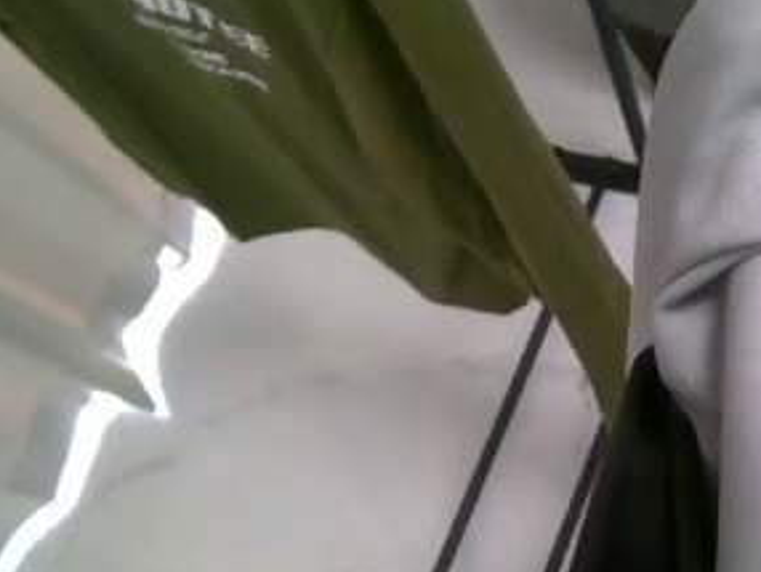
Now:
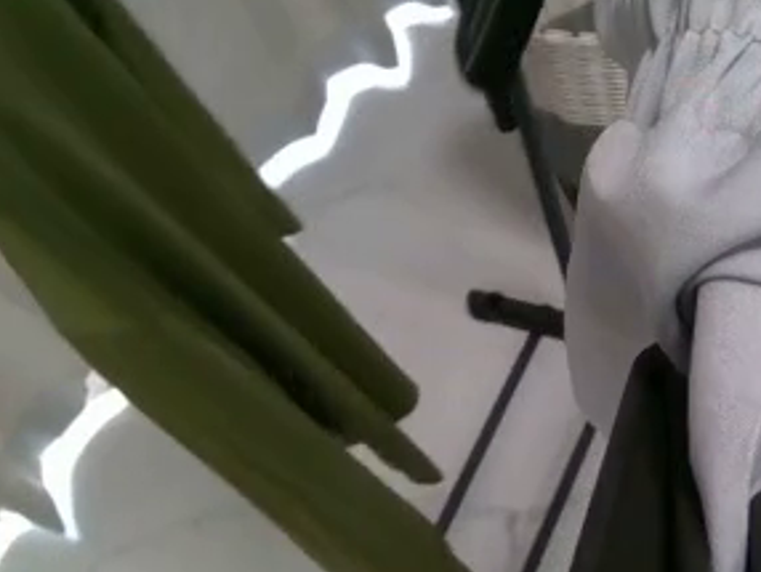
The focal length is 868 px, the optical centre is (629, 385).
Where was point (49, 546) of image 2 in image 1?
[143, 423]
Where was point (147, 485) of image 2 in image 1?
[227, 361]
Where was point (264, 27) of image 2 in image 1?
out of view
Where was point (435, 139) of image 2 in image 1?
out of view
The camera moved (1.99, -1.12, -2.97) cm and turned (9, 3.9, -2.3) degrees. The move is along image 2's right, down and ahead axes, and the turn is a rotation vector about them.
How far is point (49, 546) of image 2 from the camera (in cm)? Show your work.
Match in image 1: (143, 423)
Lens distortion: too large to triangulate
Estimated depth ≈ 126.4 cm
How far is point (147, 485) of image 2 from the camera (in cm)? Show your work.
Match in image 1: (227, 361)
Lens distortion: small
With the camera's turn undone = (227, 361) rotated by (-9, -3.9, 2.3) degrees = (148, 481)
Disparity in y = 481 - 485 = -4 px, too small to triangulate
Estimated depth ≈ 131.3 cm
